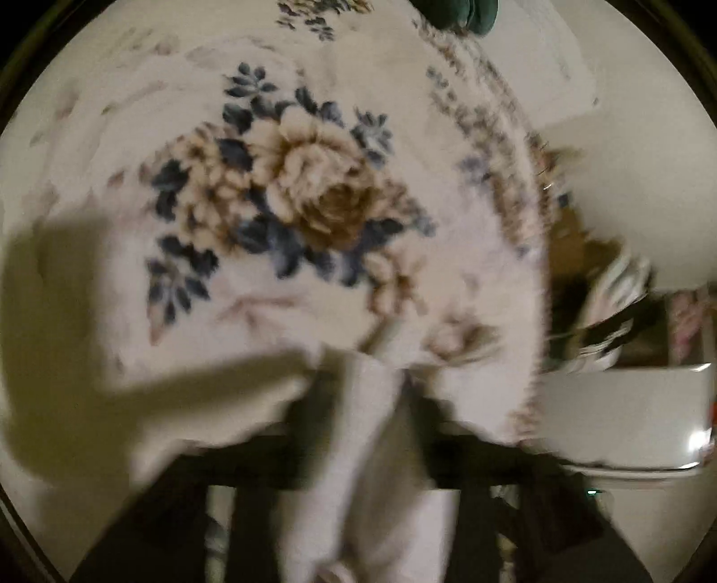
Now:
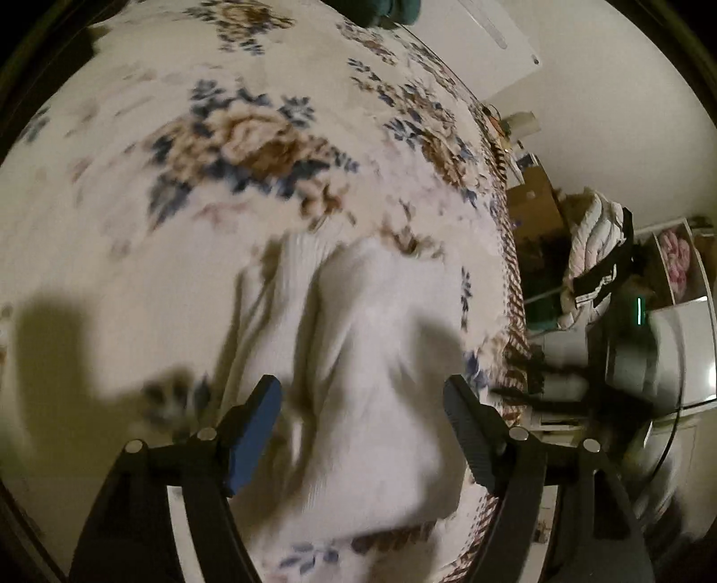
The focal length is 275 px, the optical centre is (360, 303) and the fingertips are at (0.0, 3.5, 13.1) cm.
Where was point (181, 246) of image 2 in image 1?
[203, 368]
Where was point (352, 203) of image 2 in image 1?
[425, 285]
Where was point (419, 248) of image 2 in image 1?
[480, 339]
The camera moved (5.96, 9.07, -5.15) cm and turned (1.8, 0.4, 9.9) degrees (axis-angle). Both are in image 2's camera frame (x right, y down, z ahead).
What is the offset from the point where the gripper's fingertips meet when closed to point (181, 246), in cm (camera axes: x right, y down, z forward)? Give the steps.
Same point in image 1: (203, 368)
Lens distortion: too large to triangulate
Depth ≈ 17.0 cm
Right of the camera ≈ -13.3 cm
Down from the camera ≈ -4.2 cm
Offset = (right, down, depth) - fingertips = (-13.3, -4.2, 17.0) - (0.0, 3.5, 13.1) = (-13.3, -7.7, 3.9) cm
Would closing now pinch that exact spot? no
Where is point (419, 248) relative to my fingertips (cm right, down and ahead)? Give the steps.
Same point in image 1: (480, 339)
Lens distortion: small
With the camera's turn undone = (480, 339) rotated by (-1.8, -0.4, -9.9) degrees = (483, 327)
Shift in y = 327 - 248 = 79 px
Pixels from centre = 327 - 303 = 24 px
Depth = (focal length × move down - pixels from centre × move ahead) / shift = (275 × 9.07 - 24 × (-5.15)) / 79 = (2494.25 - (-123.6)) / 79 = 2617.85 / 79 = 33.1 cm
Right of the camera ≈ 7.4 cm
Down from the camera ≈ -6.9 cm
Offset = (right, down, depth) - fingertips = (7.4, -6.9, 33.1) - (0.0, 3.5, 13.1) = (7.4, -10.4, 20.0) cm
Would closing now pinch that exact spot? no
